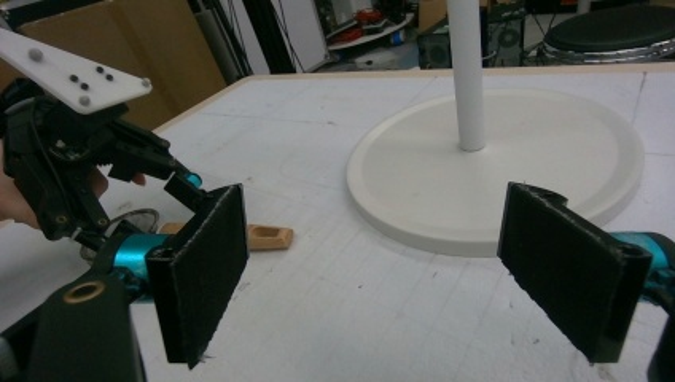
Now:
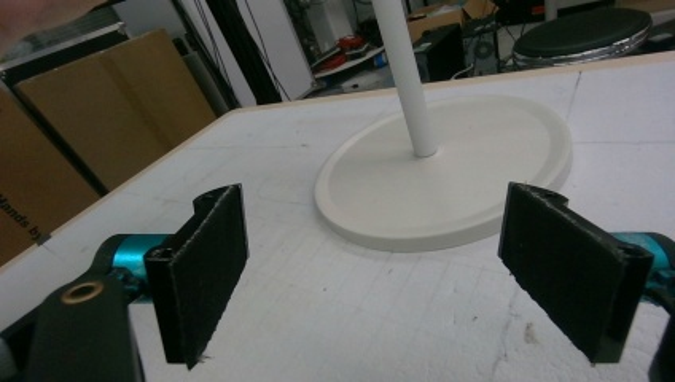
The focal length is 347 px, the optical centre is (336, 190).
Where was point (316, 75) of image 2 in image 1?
[330, 47]
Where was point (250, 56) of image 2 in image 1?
[267, 21]
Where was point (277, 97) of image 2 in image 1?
[291, 67]
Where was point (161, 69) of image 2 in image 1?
[172, 25]
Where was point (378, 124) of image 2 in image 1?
[414, 109]
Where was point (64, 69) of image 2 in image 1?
[70, 15]
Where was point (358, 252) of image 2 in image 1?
[397, 248]
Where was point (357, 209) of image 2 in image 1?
[396, 201]
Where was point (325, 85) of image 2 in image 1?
[338, 58]
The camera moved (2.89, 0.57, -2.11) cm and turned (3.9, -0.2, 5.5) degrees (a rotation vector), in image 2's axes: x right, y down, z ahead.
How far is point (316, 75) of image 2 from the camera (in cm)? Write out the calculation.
In image 1: (330, 47)
Lens distortion: small
With the camera's turn undone = (330, 47) rotated by (-3.9, 0.2, -5.5) degrees = (319, 75)
Disparity in x = 319 - 316 = 3 px, too small to triangulate
Depth by eye ≈ 293.1 cm
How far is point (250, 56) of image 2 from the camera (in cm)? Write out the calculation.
In image 1: (267, 21)
Lens distortion: small
With the camera's turn undone = (267, 21) rotated by (-3.9, 0.2, -5.5) degrees = (256, 56)
Disparity in x = 256 - 250 = 6 px, too small to triangulate
Depth by eye ≈ 145.2 cm
